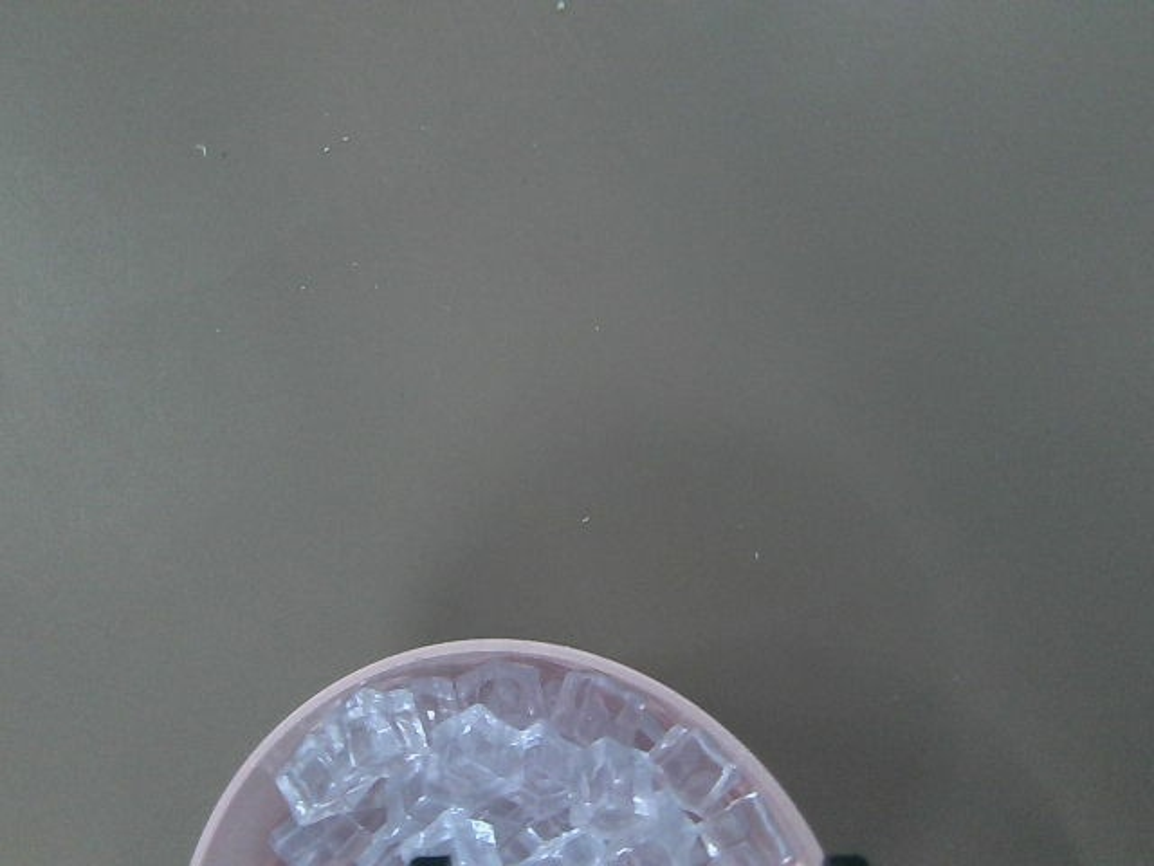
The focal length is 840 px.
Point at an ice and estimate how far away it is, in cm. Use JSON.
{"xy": [507, 686], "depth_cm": 28.3}
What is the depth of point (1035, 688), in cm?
31.2
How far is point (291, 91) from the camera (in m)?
0.385
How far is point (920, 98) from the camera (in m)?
0.343
